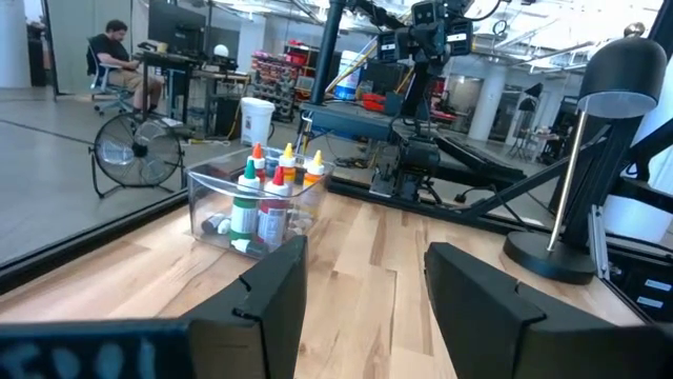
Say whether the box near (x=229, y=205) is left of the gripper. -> yes
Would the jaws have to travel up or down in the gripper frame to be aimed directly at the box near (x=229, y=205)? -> down
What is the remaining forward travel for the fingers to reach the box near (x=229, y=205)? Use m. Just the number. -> 0.298
